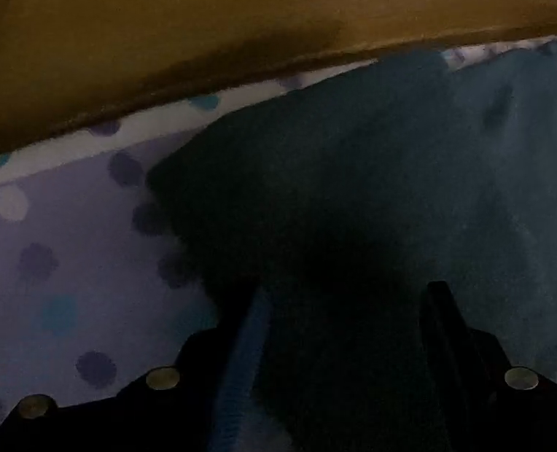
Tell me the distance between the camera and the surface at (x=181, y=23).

It's roughly 13.6 centimeters from the lens.

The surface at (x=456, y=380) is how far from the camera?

Maybe 8.5 centimeters.

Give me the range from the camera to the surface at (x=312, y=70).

It's roughly 20.0 centimeters from the lens.

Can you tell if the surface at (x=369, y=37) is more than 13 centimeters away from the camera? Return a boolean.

true

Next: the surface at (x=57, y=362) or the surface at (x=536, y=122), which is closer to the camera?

The surface at (x=57, y=362) is the nearer one.

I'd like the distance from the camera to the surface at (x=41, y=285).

Maybe 12.9 centimeters.

